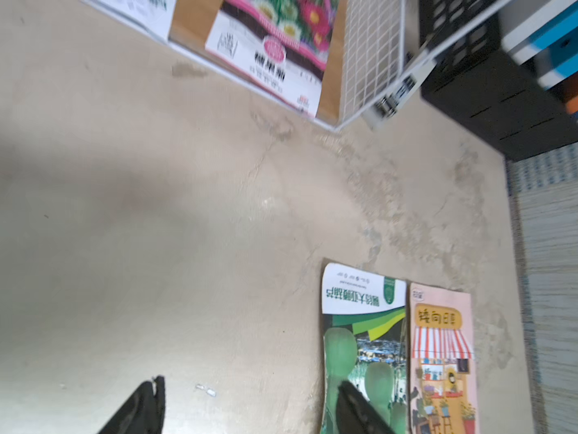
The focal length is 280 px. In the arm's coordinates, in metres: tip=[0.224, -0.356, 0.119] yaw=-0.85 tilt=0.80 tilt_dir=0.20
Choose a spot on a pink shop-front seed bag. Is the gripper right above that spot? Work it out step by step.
Pink shop-front seed bag: pixel (442, 367)
Spot straight below the gripper: (178, 348)
Error right in the image ≈ 0.288 m
Error up in the image ≈ -0.040 m
Image right, in the arm's axes = (cos(yaw), sin(yaw)) = (cos(-0.85), sin(-0.85)) = (0.660, -0.751)
Image up, in the arm's axes = (-sin(yaw), cos(yaw)) = (0.751, 0.660)
Move = error right * image right + error up * image up = 0.288 * (0.660, -0.751) + (-0.040) * (0.751, 0.660) = (0.160, -0.243) m
Target = tip + move = (0.224, -0.356) + (0.160, -0.243) = (0.384, -0.599) m
Distance to move = sqrt(0.160^2 + (-0.243)^2) = 0.291 m
Lined up (within 0.02 m)? 0.291 >= 0.02, so no
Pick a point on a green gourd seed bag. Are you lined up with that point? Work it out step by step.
Green gourd seed bag: pixel (362, 341)
Spot straight below the gripper: (178, 348)
Error right in the image ≈ 0.169 m
Error up in the image ≈ -0.006 m (measured parallel to the ground, though from here the point appears above the landing spot)
Image right, in the arm's axes = (cos(yaw), sin(yaw)) = (cos(-0.85), sin(-0.85)) = (0.660, -0.751)
Image up, in the arm's axes = (-sin(yaw), cos(yaw)) = (0.751, 0.660)
Move = error right * image right + error up * image up = 0.169 * (0.660, -0.751) + (-0.006) * (0.751, 0.660) = (0.107, -0.131) m
Target = tip + move = (0.224, -0.356) + (0.107, -0.131) = (0.331, -0.487) m
Distance to move = sqrt(0.107^2 + (-0.131)^2) = 0.169 m
Lined up (within 0.02 m)? 0.169 >= 0.02, so no
